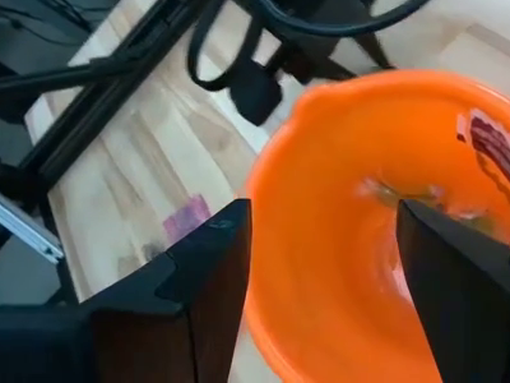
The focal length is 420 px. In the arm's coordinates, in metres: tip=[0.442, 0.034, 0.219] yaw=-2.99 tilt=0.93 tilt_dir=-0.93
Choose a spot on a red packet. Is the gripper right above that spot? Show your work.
Red packet: at (504, 162)
Where the gripper would land: (483, 294)
Offset right in the picture ≈ 0.034 m
Offset up in the picture ≈ 0.053 m
Picture right, in the arm's axes = (cos(yaw), sin(yaw)) = (cos(-2.99), sin(-2.99)) = (-0.989, -0.151)
Picture up, in the arm's axes = (-sin(yaw), cos(yaw)) = (0.151, -0.989)
Move = offset right * picture right + offset up * picture up = 0.034 * (-0.989, -0.151) + 0.053 * (0.151, -0.989) = (-0.026, -0.058) m
New position = tip + move = (0.442, 0.034) + (-0.026, -0.058) = (0.416, -0.024) m
Length of the move = sqrt((-0.026)^2 + (-0.058)^2) = 0.064 m
Lined up (within 0.02 m)? 0.064 >= 0.02, so no
